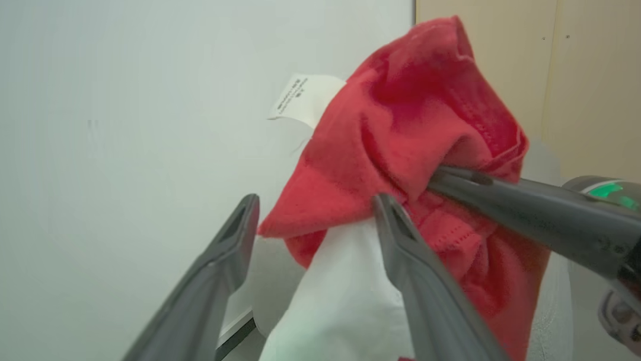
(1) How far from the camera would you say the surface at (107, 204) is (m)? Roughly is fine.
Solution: around 0.45 meters
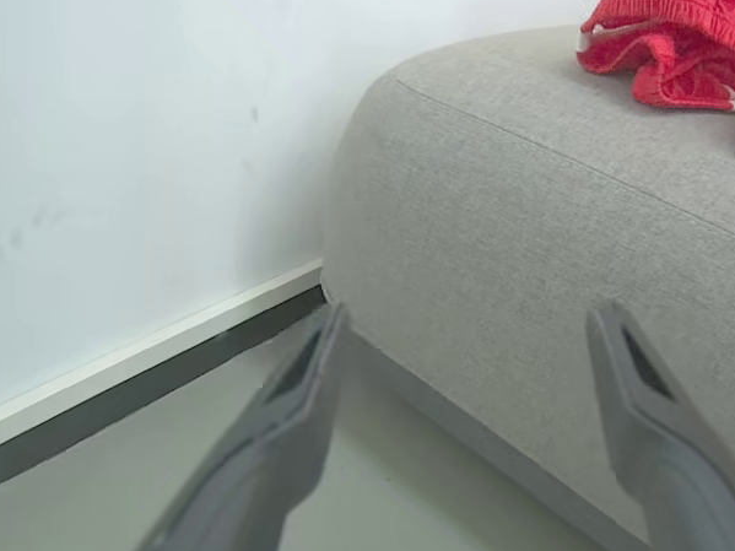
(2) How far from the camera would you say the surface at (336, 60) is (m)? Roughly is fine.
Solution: around 0.56 meters
